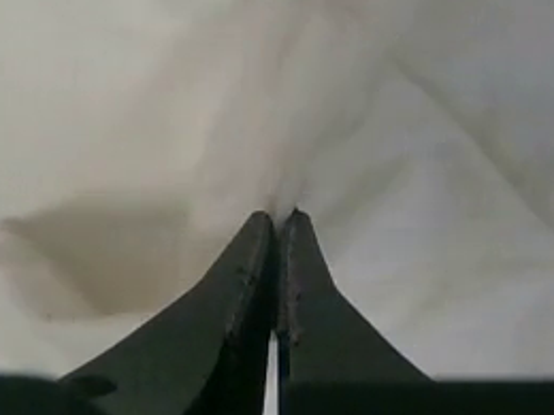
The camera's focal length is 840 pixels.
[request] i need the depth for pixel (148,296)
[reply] ~220 millimeters.
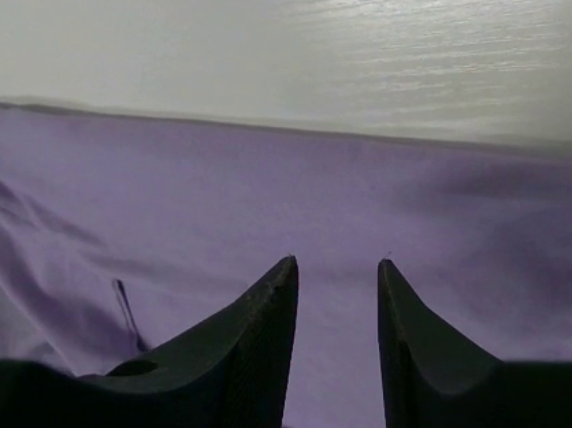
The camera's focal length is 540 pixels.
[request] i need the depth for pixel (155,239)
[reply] ~279 millimeters.
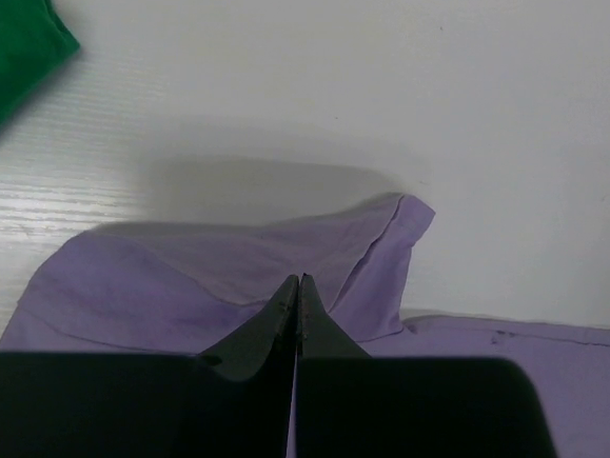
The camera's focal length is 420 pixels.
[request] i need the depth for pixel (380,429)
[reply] ~30 millimeters.
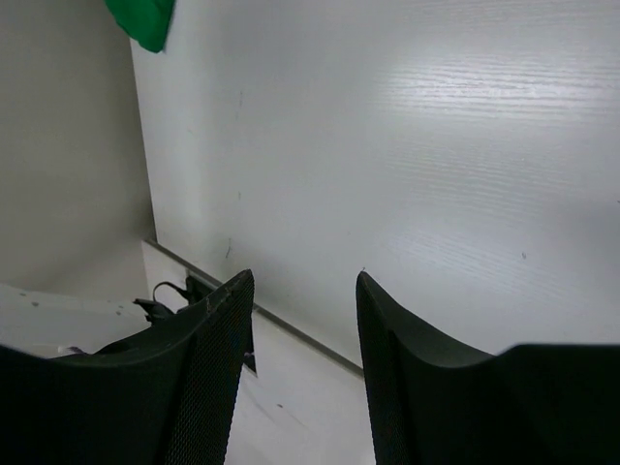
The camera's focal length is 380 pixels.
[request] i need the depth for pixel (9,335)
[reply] ~409 millimeters.
